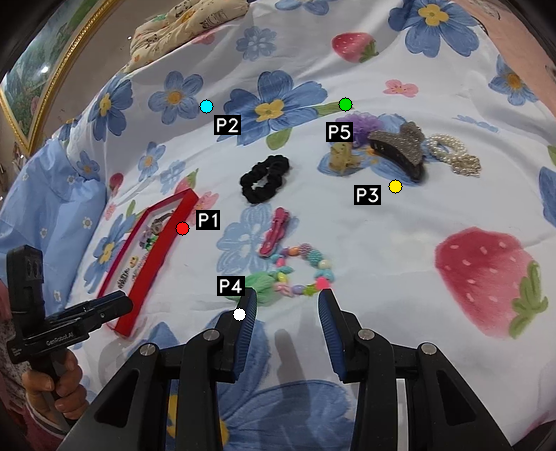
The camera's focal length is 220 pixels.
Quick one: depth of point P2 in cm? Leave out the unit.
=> 52.7
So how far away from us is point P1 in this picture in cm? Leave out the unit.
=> 35.8
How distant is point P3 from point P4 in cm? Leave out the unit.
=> 20.1
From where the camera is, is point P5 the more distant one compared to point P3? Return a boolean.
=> True
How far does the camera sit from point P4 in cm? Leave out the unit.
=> 9.3
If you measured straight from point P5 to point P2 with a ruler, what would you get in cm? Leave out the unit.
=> 37.8
